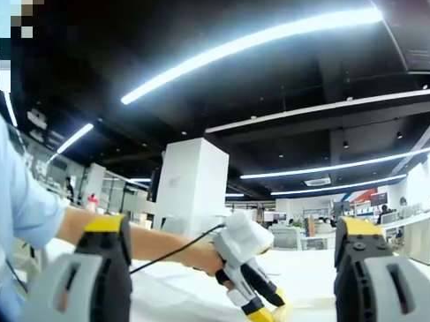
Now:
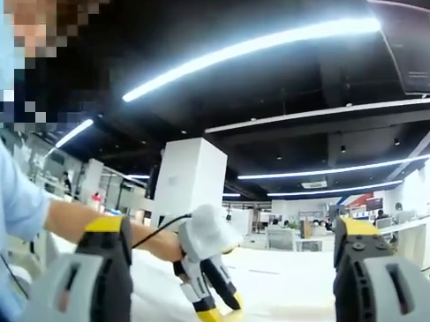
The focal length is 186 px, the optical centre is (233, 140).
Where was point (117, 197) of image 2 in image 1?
[121, 201]
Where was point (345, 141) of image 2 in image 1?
[348, 137]
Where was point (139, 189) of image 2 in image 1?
[141, 192]
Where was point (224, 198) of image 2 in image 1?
[227, 199]
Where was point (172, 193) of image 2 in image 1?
[174, 195]
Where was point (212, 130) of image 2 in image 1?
[212, 130]
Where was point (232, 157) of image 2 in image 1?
[234, 157]
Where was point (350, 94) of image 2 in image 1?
[351, 88]
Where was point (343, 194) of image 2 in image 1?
[346, 190]
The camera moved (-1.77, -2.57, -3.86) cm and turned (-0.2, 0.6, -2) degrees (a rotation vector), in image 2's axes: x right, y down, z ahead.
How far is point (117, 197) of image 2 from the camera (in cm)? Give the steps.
In image 1: (121, 201)
Lens distortion: too large to triangulate
Estimated depth ≈ 530.0 cm
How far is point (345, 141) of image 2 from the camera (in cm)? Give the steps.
In image 1: (348, 137)
Lens distortion: too large to triangulate
Estimated depth ≈ 375.1 cm
